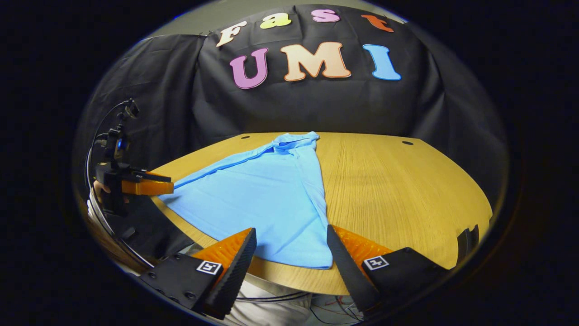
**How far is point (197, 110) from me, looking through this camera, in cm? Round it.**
88cm

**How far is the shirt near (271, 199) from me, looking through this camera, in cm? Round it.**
24cm

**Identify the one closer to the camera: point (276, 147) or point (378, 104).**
point (276, 147)

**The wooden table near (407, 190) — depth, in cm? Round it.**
21cm

